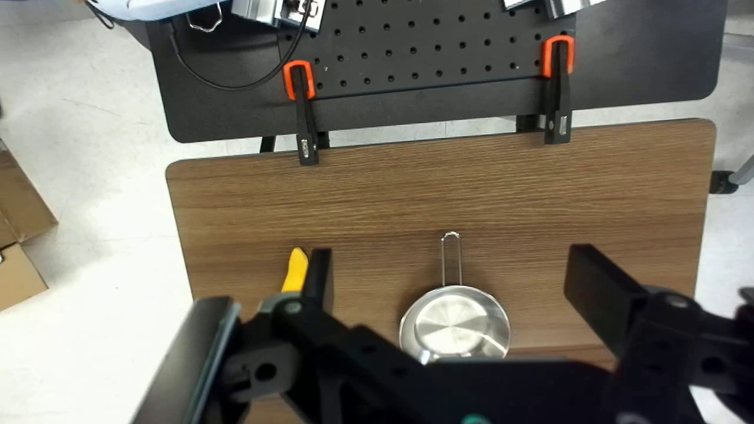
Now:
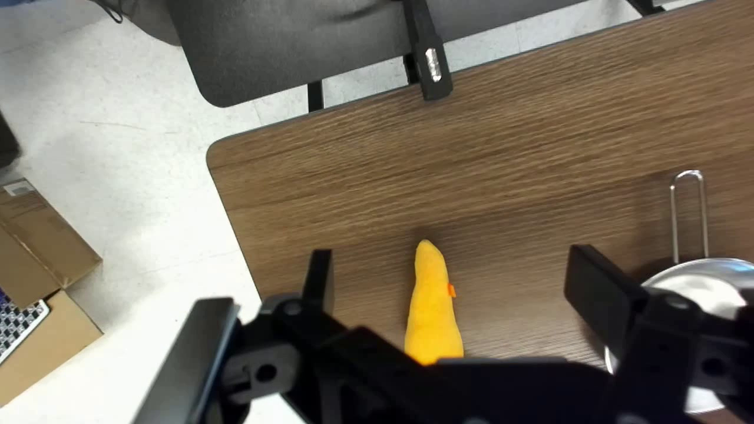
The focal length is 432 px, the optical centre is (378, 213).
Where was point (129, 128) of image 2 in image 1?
[106, 112]
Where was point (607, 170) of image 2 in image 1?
[414, 223]
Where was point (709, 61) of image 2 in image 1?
[473, 171]
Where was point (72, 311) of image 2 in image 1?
[23, 264]
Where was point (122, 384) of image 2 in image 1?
[53, 339]
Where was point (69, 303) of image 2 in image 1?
[22, 256]
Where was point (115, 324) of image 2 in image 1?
[59, 282]
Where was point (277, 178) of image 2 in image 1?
[209, 192]
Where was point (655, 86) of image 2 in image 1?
[442, 179]
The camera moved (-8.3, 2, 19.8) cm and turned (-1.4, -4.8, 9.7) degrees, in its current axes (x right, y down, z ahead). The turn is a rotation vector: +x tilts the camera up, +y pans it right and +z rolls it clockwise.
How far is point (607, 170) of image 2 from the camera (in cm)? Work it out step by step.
In image 1: (414, 223)
Lens distortion: small
Without the rotation = (414, 223) rotated by (1.4, 4.8, -9.7) degrees = (451, 203)
Disparity in x = 451 - 607 = -156 px
Pixels from centre = 451 - 378 = 73 px
Depth = (focal length * move right - pixels from centre * move ahead) / disparity = (432 * (-8.3) - 73 * 19.8) / (-156) = (-3585.6 - 1445.4) / (-156) = -5031 / (-156) = 32.2 cm
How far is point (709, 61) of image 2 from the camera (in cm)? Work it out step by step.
In image 1: (473, 171)
Lens distortion: small
Without the rotation = (473, 171) rotated by (1.4, 4.8, -9.7) degrees = (502, 140)
Disparity in x = 502 - 709 = -207 px
Pixels from centre = 502 - 378 = 124 px
Depth = (focal length * move right - pixels from centre * move ahead) / disparity = (432 * (-8.3) - 124 * 19.8) / (-207) = (-3585.6 - 2455.2) / (-207) = -6040.8 / (-207) = 29.2 cm
